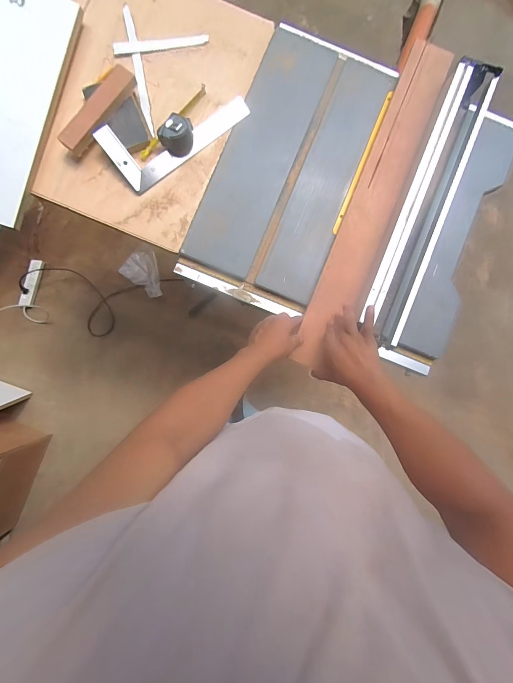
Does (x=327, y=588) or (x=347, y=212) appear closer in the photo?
(x=327, y=588)

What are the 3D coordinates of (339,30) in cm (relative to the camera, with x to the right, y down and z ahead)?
(43.8, -163.5, 156.7)

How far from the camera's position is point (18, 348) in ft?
4.496

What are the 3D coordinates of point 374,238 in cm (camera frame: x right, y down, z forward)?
(24.5, -21.3, 61.8)

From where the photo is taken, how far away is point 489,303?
158.1 centimetres

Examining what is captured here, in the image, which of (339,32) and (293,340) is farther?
(339,32)

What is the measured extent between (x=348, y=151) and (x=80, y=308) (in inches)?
52.24

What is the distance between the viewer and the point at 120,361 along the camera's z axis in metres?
1.449

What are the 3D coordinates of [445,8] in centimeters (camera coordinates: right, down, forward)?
(98.5, -174.2, 155.8)

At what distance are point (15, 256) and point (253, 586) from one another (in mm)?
1874

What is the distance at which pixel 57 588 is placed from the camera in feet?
0.468

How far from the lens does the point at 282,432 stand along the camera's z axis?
384 mm

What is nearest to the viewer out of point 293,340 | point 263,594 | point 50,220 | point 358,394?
point 263,594

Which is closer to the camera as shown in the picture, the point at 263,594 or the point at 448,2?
the point at 263,594

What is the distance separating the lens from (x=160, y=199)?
644mm

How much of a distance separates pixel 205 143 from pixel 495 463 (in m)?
1.918

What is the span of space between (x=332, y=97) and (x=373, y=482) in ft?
2.527

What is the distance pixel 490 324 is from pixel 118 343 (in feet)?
6.352

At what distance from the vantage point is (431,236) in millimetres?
594

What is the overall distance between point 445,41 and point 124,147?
2.118m

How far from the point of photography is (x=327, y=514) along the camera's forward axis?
9.73 inches

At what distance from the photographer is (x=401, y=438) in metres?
0.443

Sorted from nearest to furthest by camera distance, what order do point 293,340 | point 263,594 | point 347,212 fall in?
point 263,594
point 293,340
point 347,212
